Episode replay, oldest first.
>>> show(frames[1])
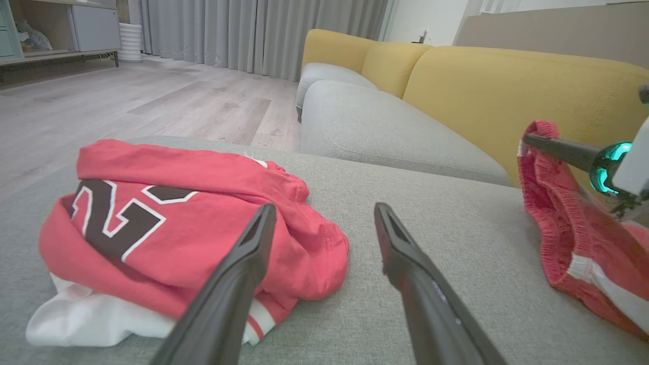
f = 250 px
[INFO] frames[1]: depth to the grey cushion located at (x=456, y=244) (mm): 261
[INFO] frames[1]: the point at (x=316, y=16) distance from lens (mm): 3079
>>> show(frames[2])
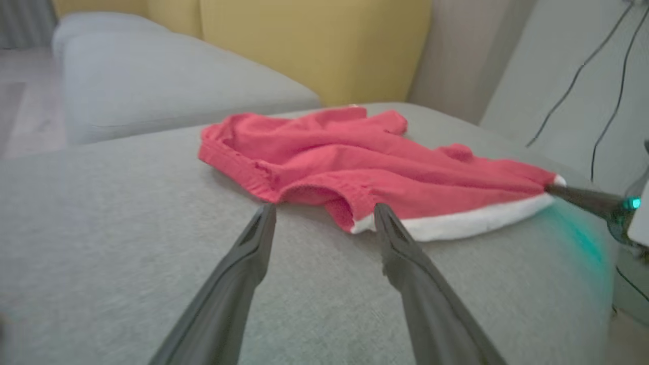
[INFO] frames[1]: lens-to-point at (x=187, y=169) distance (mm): 186
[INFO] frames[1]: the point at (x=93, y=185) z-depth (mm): 162
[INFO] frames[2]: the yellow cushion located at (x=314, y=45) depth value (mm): 708
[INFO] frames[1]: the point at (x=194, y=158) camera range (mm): 201
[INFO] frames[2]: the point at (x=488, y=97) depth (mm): 860
